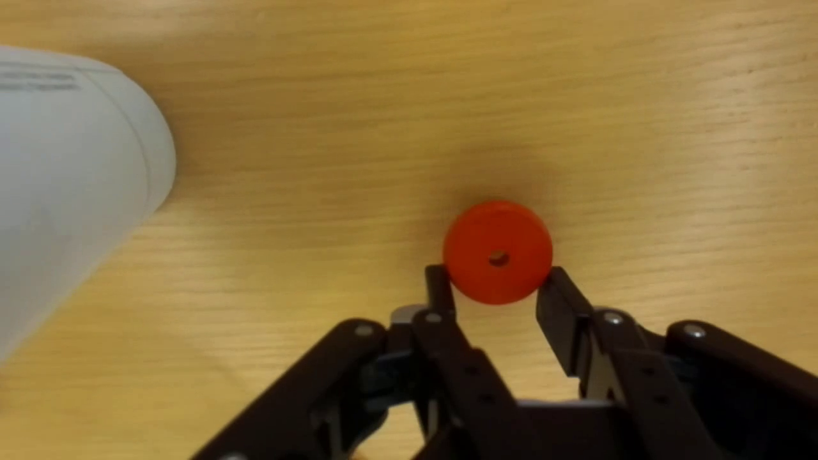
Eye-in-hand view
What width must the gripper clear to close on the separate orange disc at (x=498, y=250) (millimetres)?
36 mm.
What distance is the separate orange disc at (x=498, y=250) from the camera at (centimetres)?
15.8 cm.
